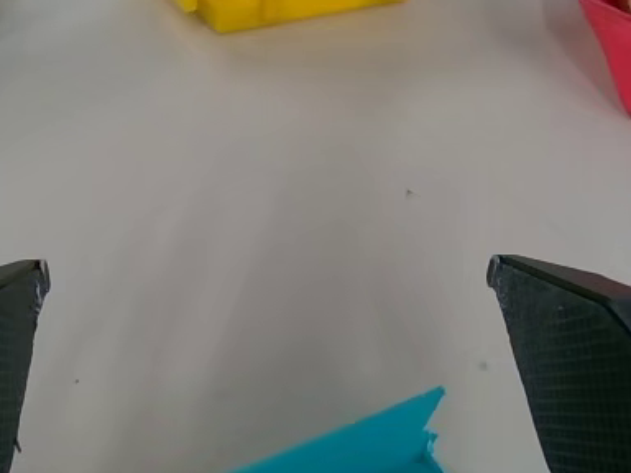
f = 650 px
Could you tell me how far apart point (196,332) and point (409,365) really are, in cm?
Approx. 7.3 cm.
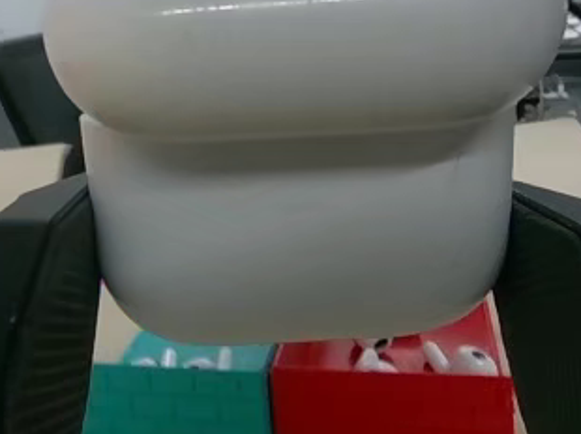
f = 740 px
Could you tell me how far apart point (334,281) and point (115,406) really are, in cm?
Approx. 18.5 cm.
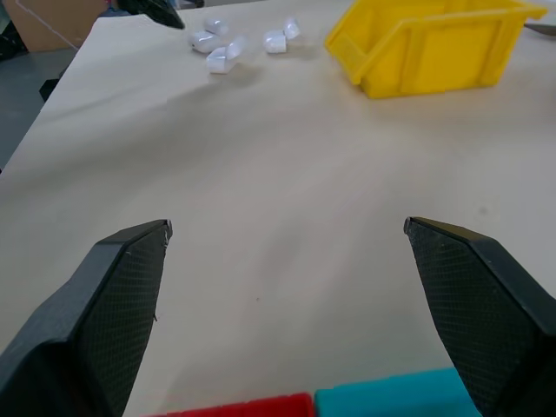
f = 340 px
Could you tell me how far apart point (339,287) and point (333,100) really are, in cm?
Approx. 24.4 cm.
